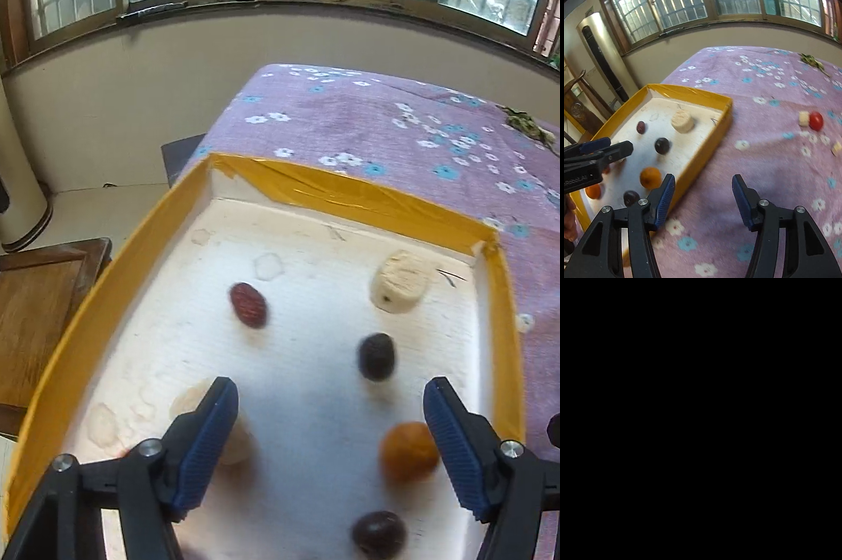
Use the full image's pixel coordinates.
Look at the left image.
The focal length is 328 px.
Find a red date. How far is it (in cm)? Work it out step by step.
Location: (249, 304)
Edges: (241, 282), (257, 329)
Apparent size = sqrt((257 - 241)**2 + (329 - 282)**2) = 50 px
Physical size ~ 2.9 cm
Depth = focal length * physical size / apparent size = 328 * 2.9 / 50 = 19.0 cm
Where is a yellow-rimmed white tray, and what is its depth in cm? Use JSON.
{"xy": [366, 192], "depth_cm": 22.6}
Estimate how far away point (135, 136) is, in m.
1.16
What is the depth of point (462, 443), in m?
0.08
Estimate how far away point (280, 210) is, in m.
0.25
